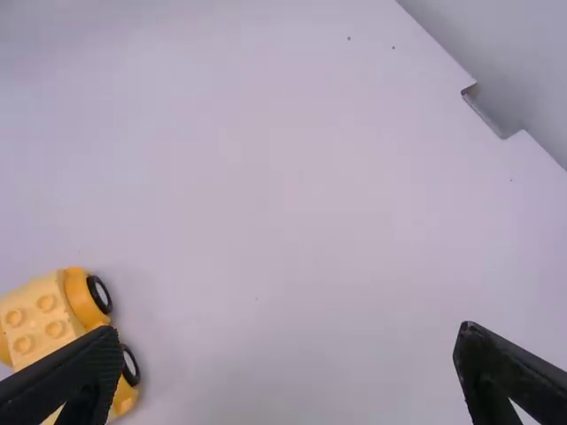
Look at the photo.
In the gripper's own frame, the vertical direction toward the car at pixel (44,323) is down.
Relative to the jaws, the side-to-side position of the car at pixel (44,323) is 14 cm to the left.
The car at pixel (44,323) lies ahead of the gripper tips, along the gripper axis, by 8 cm.
